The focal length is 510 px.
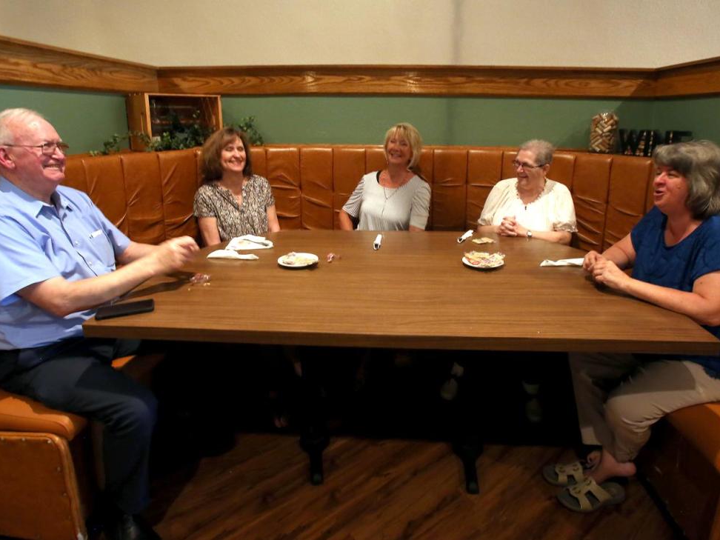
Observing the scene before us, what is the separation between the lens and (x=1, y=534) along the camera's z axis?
5.23ft

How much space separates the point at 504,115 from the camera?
131 inches

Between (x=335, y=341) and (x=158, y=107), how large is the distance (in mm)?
2624

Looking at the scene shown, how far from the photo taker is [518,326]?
1248 mm

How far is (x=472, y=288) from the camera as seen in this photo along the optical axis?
1.53m

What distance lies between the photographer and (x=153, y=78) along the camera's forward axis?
348 centimetres

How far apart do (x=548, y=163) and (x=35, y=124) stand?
6.68ft

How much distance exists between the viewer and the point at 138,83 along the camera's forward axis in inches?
129

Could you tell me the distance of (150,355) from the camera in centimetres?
198

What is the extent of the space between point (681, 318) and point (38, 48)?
280cm

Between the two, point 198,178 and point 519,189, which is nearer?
point 519,189

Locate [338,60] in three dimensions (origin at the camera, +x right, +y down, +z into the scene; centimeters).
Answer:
(-14, -143, 346)

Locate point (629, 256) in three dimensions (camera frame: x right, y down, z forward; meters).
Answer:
(1.03, -0.05, 1.90)

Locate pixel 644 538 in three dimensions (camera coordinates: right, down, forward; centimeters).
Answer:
(93, 88, 163)

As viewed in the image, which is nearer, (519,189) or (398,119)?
(519,189)

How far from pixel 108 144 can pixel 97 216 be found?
3.41 feet

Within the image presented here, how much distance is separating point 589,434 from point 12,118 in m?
2.23

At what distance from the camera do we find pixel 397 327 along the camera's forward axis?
1.25 metres

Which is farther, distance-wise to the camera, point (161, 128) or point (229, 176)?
point (161, 128)

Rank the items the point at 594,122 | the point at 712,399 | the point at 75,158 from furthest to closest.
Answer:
the point at 594,122
the point at 75,158
the point at 712,399

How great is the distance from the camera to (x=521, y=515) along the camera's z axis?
173 cm

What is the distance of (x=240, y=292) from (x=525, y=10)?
2.84 m

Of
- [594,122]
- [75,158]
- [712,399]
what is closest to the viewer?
[712,399]
